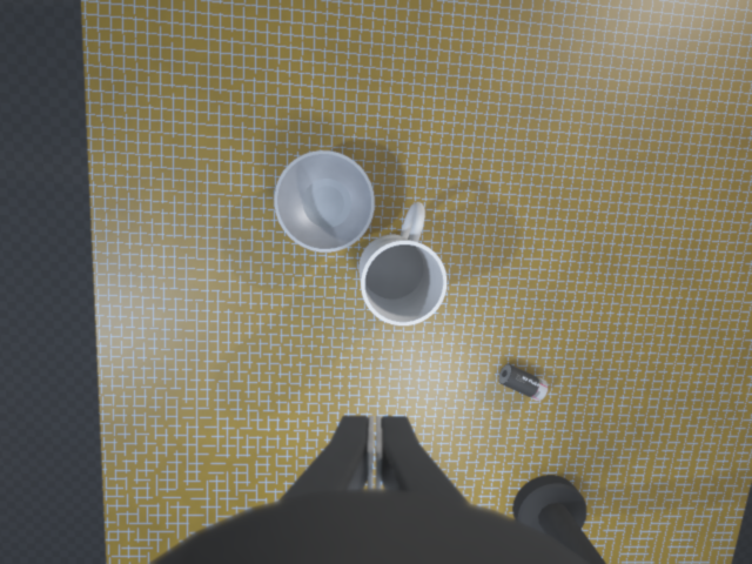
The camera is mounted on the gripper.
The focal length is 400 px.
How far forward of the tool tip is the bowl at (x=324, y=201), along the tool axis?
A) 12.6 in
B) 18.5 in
A
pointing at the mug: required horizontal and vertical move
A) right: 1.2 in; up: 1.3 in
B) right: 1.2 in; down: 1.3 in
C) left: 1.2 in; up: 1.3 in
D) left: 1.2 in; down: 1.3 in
A
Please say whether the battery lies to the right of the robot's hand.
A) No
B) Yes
B
